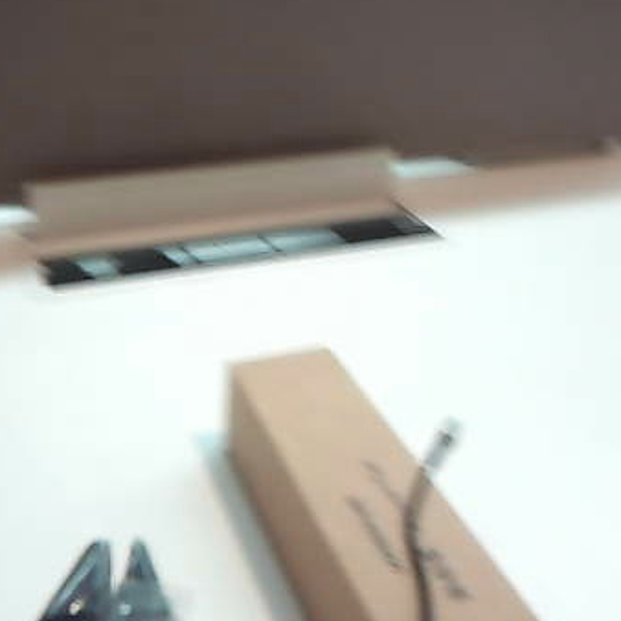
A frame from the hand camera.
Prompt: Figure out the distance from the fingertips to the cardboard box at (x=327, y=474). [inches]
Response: 13.0

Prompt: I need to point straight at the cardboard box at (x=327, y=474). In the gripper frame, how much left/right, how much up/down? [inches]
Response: 2.7 right, 8.6 down

